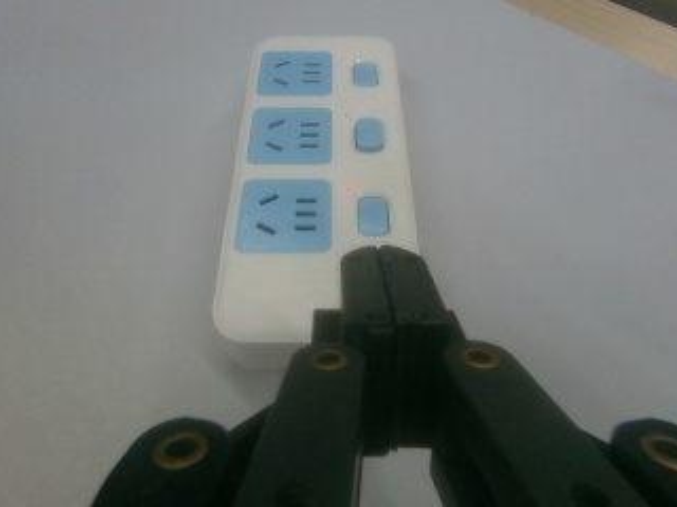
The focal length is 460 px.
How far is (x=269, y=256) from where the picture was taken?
161mm

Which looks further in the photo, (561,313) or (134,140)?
(134,140)

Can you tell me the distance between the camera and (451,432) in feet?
0.234

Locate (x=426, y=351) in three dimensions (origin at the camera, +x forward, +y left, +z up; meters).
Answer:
(0.080, -0.015, -0.017)

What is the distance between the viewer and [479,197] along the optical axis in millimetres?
214

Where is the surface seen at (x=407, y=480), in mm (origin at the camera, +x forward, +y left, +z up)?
(150, -23, -75)

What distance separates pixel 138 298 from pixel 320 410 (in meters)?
0.144

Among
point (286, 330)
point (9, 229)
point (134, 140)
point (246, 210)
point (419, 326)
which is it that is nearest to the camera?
point (419, 326)

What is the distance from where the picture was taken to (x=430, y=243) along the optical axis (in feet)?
0.655

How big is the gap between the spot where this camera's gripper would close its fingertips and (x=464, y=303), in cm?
8.5

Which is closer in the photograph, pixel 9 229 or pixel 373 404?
pixel 373 404

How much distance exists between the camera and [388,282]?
0.309 ft

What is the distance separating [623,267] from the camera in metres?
0.196

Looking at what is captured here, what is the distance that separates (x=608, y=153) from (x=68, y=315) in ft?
0.850

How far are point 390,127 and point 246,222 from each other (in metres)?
0.076

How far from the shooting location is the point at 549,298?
187 millimetres

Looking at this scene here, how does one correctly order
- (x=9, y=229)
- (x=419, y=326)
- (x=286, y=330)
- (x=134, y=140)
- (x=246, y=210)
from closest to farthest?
(x=419, y=326) → (x=286, y=330) → (x=246, y=210) → (x=9, y=229) → (x=134, y=140)

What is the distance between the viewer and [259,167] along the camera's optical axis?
0.600 feet

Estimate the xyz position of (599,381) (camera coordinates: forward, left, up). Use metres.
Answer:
(0.169, -0.097, -0.047)

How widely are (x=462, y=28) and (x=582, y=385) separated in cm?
22.5

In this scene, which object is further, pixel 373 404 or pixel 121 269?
pixel 121 269

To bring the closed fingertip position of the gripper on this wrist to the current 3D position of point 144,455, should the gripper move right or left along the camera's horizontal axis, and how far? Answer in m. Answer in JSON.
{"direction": "left", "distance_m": 0.032}

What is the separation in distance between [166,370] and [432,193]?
137 mm

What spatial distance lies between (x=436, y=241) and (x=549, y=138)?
93 mm

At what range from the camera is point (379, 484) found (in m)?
0.149

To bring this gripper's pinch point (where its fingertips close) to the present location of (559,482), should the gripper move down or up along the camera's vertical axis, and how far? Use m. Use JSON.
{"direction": "down", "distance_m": 0.016}

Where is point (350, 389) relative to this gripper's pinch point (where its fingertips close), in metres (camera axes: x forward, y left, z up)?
(-0.047, 0.007, -0.011)
